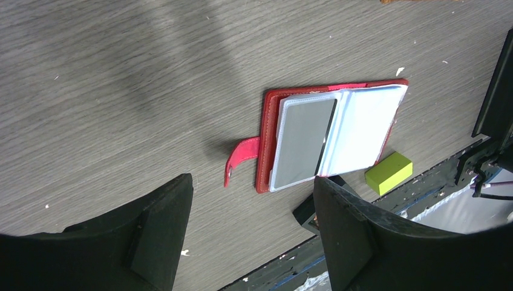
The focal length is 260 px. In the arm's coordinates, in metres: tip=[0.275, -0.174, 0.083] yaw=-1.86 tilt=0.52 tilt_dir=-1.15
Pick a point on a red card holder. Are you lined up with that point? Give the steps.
Red card holder: pixel (257, 147)
Spot straight below the gripper: (216, 127)
Error right in the picture ≈ 0.035 m
Error up in the picture ≈ -0.026 m
Picture right, in the arm's axes = (cos(yaw), sin(yaw)) = (cos(-1.86), sin(-1.86)) = (-0.285, -0.958)
Picture up, in the arm's axes = (-sin(yaw), cos(yaw)) = (0.958, -0.285)
Move = error right * picture right + error up * picture up = 0.035 * (-0.285, -0.958) + (-0.026) * (0.958, -0.285) = (-0.035, -0.026) m
Target = tip + move = (0.275, -0.174) + (-0.035, -0.026) = (0.240, -0.200) m
Length of the move = sqrt((-0.035)^2 + (-0.026)^2) = 0.044 m
Lined up (within 0.02 m)? 0.044 >= 0.02, so no
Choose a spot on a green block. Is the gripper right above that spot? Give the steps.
Green block: pixel (391, 172)
Spot straight below the gripper: (216, 127)
Error right in the picture ≈ 0.202 m
Error up in the picture ≈ -0.092 m
Picture right, in the arm's axes = (cos(yaw), sin(yaw)) = (cos(-1.86), sin(-1.86)) = (-0.285, -0.958)
Picture up, in the arm's axes = (-sin(yaw), cos(yaw)) = (0.958, -0.285)
Move = error right * picture right + error up * picture up = 0.202 * (-0.285, -0.958) + (-0.092) * (0.958, -0.285) = (-0.146, -0.167) m
Target = tip + move = (0.275, -0.174) + (-0.146, -0.167) = (0.129, -0.341) m
Length of the move = sqrt((-0.146)^2 + (-0.167)^2) = 0.222 m
Lined up (within 0.02 m)? 0.222 >= 0.02, so no
